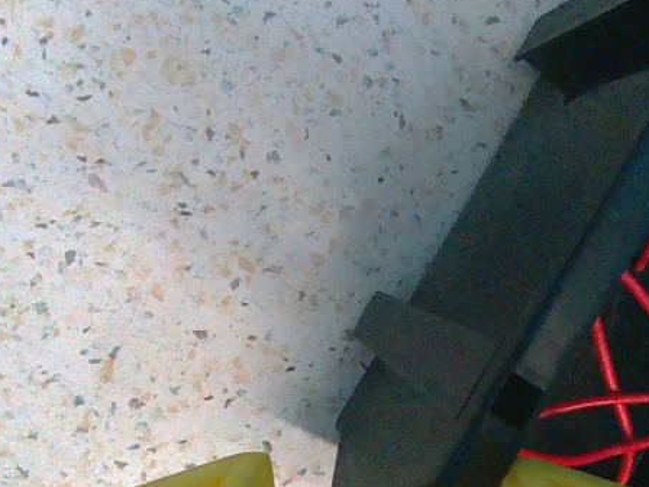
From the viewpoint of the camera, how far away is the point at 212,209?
148 mm

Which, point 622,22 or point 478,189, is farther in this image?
point 478,189

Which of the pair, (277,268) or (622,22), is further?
(277,268)

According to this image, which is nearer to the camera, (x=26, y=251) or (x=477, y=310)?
(x=477, y=310)

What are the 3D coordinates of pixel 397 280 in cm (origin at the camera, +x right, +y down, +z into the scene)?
(2.1, 1.0, 15.8)

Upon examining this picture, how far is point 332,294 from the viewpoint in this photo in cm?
15.5

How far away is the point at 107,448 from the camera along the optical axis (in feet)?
0.475

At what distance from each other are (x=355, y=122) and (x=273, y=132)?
0.022 metres

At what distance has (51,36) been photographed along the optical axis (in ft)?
0.460

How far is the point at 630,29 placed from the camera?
119mm

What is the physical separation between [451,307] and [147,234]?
7.7 centimetres

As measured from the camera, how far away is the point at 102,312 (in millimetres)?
144

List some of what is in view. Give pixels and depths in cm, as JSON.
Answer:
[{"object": "black bin", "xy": [552, 207], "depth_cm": 10.7}]

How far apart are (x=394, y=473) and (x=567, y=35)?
113 millimetres

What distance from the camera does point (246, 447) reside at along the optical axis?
0.497ft

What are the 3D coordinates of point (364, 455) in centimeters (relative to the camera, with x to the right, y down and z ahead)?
(0.9, 4.7, 12.2)

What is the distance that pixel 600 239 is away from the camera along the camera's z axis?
0.265ft

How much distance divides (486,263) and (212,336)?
7.3cm
